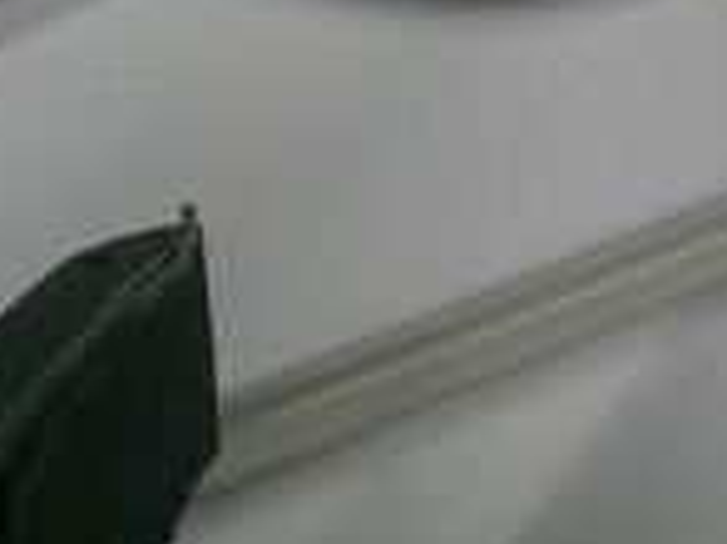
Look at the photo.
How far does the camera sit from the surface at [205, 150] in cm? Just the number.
16.3
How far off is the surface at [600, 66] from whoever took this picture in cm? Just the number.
17.3
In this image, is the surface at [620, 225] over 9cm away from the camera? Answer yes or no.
yes
